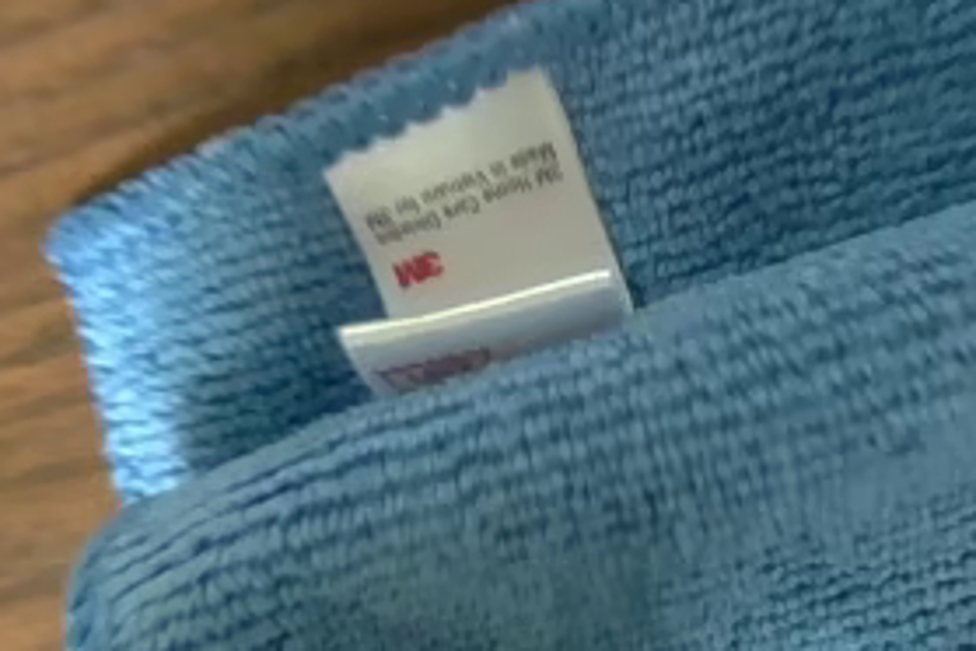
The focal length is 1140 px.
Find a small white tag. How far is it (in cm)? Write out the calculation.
Pixel: (463, 197)
Edges: (372, 267), (590, 190)
Size in pixels = sqrt((590 - 372)**2 + (267 - 190)**2) = 231 px
Real size ~ 1.9 cm
Distance = focal length * real size / size in pixels = 1140 * 1.9 / 231 = 9.4 cm
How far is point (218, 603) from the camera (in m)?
0.082
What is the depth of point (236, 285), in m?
0.098
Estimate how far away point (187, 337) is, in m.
0.100
